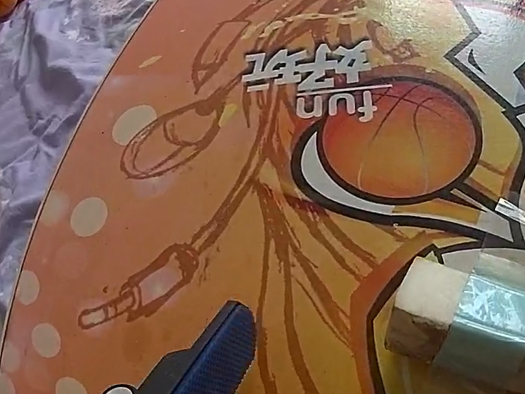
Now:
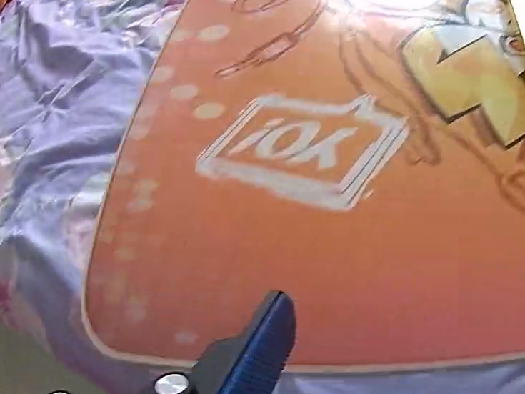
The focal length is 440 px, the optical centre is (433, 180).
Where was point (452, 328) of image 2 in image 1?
out of view
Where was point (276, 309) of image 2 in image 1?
on the gripper
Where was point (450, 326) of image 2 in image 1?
out of view
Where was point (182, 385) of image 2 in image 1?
on the gripper
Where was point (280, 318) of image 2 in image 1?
on the gripper
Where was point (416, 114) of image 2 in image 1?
out of view
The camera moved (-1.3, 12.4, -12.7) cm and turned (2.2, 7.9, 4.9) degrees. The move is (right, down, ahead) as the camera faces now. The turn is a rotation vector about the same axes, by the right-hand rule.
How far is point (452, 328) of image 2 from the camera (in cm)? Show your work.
Same point in image 1: out of view, so can't triangulate
Depth by eye ~ 16.1 cm
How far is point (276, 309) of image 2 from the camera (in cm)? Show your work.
Same point in image 1: it moves with the camera, so can't triangulate
Depth by eye ~ 10.4 cm
